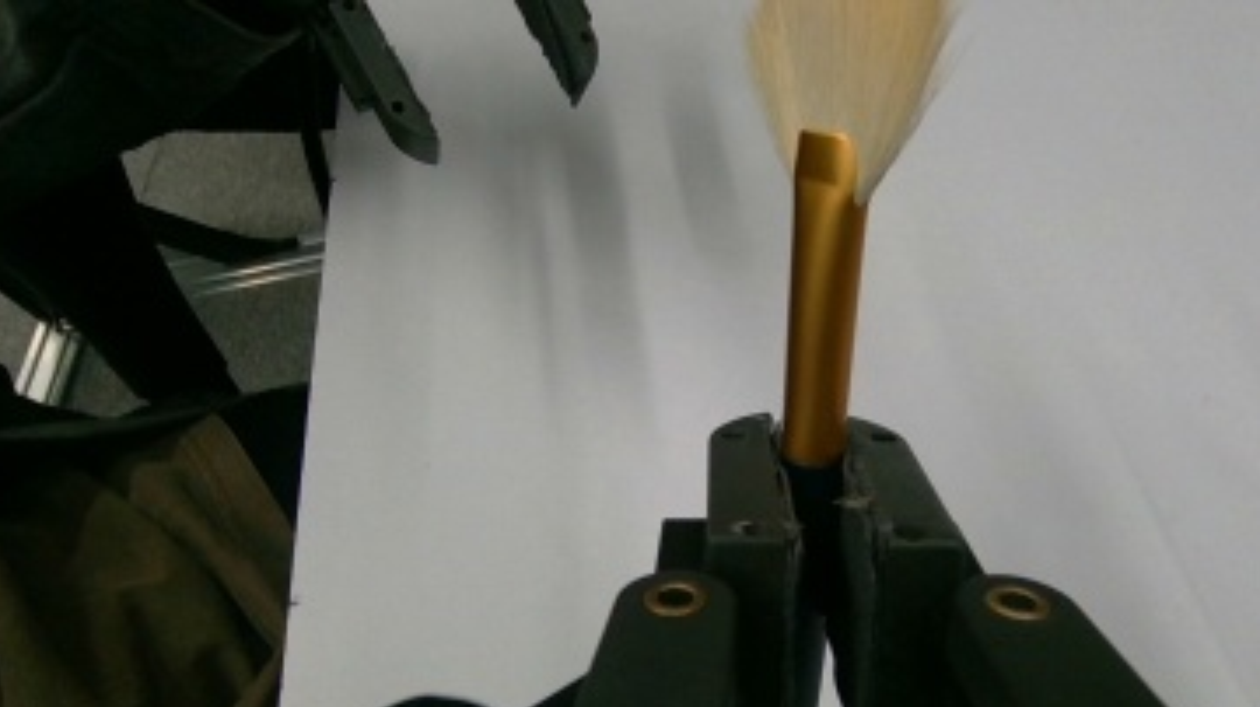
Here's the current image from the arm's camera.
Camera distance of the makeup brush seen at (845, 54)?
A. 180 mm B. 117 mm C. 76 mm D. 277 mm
C.

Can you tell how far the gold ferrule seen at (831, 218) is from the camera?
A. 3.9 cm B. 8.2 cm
B.

